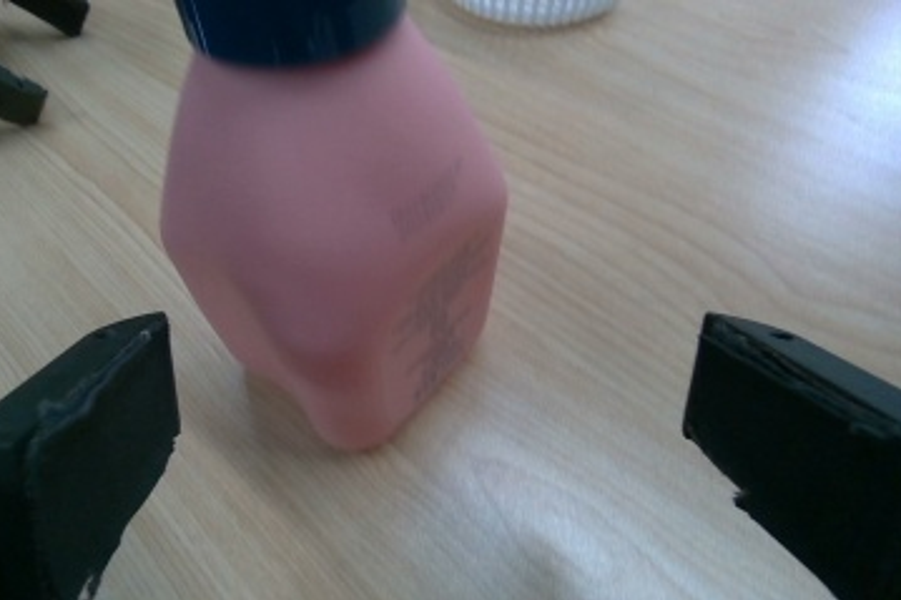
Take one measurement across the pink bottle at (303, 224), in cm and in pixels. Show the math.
Actual size ≈ 7.4 cm
Edge pixels: (161, 224), (500, 224)
Apparent size = 500 - 161 = 339 px
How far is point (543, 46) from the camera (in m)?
0.28
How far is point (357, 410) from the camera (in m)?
0.13
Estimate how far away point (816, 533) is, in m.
0.07
